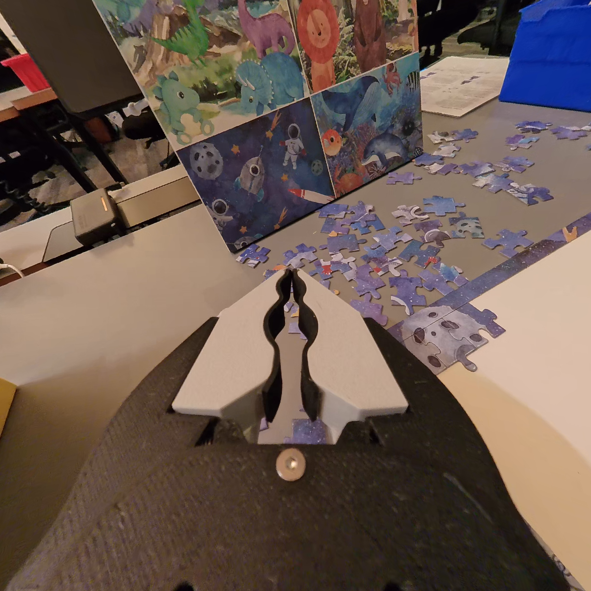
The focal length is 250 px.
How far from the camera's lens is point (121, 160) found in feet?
8.590

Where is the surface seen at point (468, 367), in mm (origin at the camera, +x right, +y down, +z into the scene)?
(120, 50, 171)

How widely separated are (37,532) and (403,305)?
296 millimetres

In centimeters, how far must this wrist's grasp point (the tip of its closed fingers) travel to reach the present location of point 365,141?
24.8

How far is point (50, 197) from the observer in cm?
231.3

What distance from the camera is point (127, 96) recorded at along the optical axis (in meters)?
0.221

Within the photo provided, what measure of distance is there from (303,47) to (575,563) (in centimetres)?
40.4

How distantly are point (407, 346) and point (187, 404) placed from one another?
0.168 m

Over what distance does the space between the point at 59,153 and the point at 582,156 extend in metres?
2.133

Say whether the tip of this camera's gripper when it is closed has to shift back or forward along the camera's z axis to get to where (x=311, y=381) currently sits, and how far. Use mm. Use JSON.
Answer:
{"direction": "back", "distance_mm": 80}

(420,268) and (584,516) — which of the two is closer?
(584,516)

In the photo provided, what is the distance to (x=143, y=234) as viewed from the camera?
35.0cm

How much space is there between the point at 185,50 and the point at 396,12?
0.228m

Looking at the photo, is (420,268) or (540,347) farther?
(420,268)

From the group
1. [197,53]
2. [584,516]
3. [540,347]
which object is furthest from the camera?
[197,53]

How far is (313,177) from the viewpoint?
0.966 ft

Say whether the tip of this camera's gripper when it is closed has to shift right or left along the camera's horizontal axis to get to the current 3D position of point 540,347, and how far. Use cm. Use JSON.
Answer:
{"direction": "right", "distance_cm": 16.9}

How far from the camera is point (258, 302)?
10.4 centimetres

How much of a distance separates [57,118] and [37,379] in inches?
139.87

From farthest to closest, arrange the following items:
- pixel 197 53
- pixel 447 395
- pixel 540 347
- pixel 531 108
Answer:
pixel 531 108 > pixel 197 53 > pixel 540 347 > pixel 447 395

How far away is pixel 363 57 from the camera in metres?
0.268

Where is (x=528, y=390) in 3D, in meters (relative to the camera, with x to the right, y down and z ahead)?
(0.148, 0.060, 0.157)

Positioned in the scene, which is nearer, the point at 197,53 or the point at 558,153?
the point at 197,53

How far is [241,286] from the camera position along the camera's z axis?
0.257 metres

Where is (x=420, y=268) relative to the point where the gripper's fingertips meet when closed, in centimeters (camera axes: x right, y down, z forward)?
(11.7, -1.1, 7.8)

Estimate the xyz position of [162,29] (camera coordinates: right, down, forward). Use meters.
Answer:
(-0.105, -0.211, 0.196)

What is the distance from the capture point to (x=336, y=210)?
0.306 m
